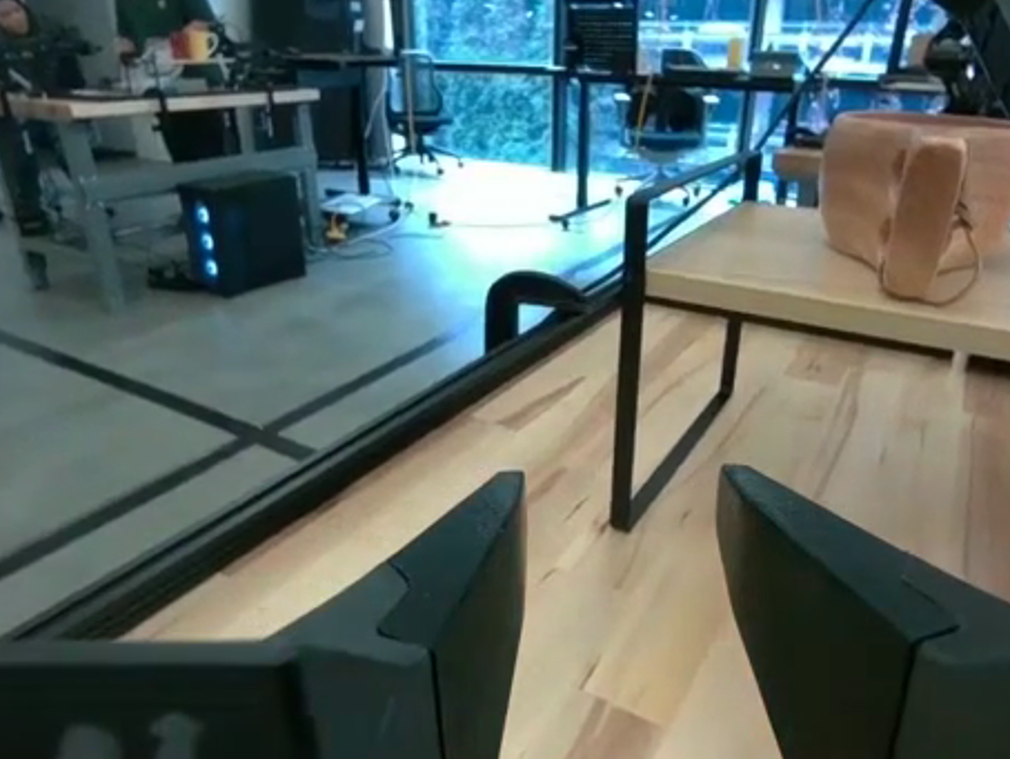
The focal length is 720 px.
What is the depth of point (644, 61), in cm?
363.8
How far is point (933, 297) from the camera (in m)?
0.296
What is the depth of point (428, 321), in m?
2.886
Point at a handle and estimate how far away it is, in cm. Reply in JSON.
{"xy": [933, 174], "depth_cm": 26.9}
